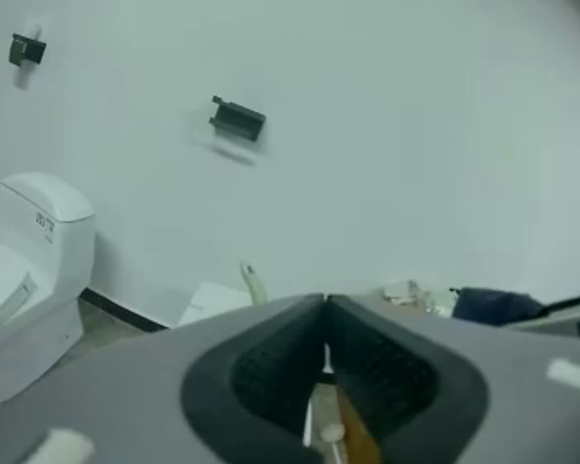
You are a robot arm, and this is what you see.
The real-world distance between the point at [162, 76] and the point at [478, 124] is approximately 1292 millimeters.
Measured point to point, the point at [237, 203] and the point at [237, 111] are 346 millimeters apart.
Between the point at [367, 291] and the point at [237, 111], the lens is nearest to the point at [237, 111].
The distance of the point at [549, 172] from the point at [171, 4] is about 1917 millimeters.
